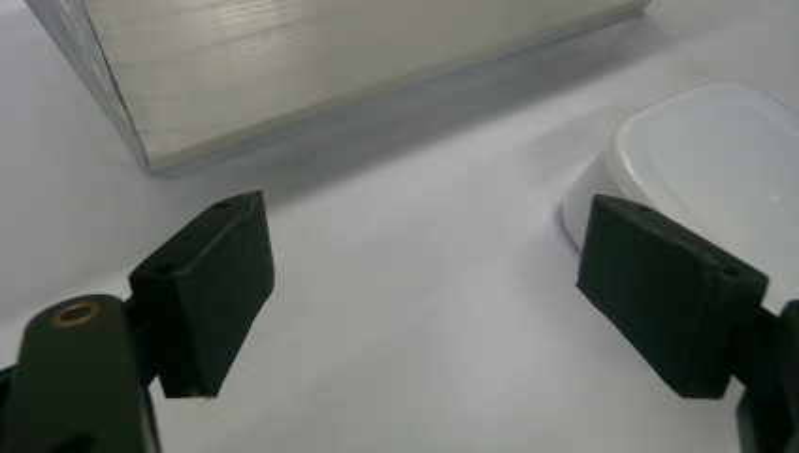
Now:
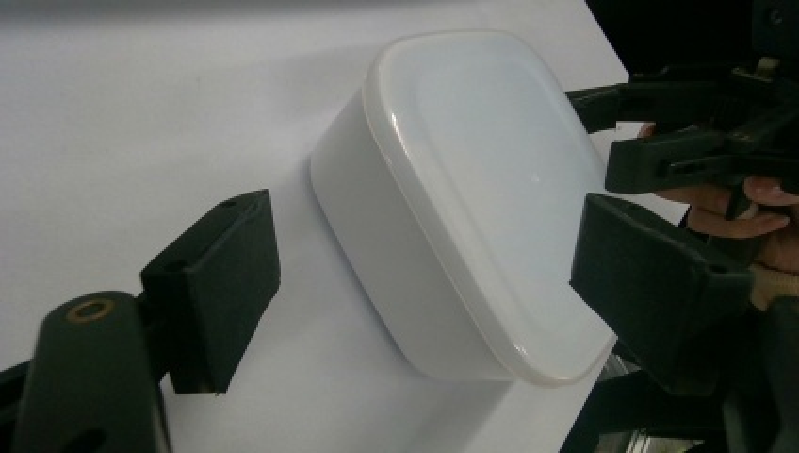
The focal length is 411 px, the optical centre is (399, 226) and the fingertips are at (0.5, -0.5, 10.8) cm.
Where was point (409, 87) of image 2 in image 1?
[640, 140]
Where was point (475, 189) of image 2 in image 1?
[710, 210]
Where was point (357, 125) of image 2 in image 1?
[596, 172]
